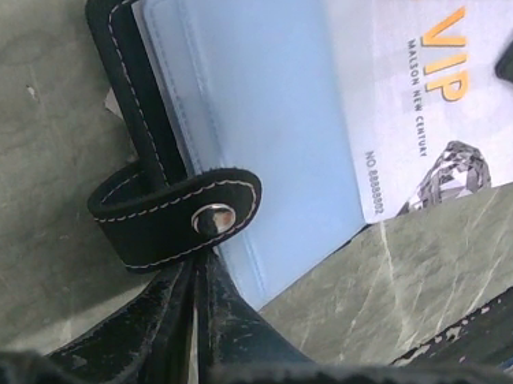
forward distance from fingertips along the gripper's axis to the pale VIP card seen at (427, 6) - 5.0 cm
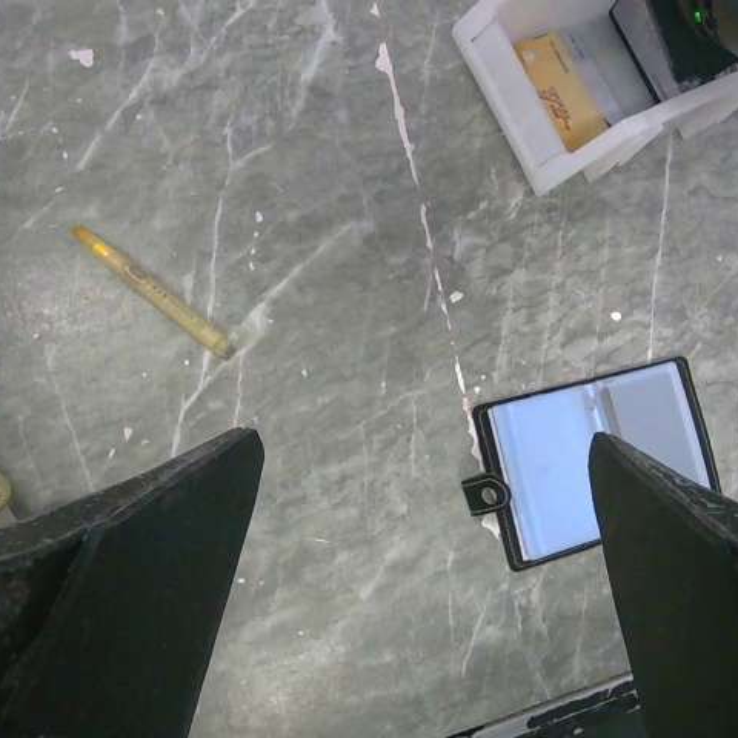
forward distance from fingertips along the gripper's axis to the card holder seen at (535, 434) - 13.1 cm
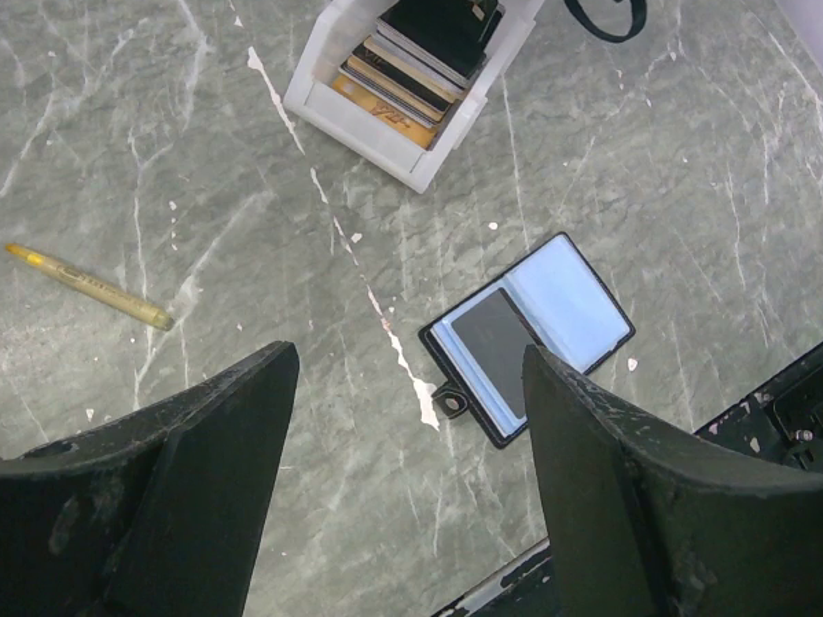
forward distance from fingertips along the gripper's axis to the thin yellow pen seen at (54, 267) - 14.1 cm
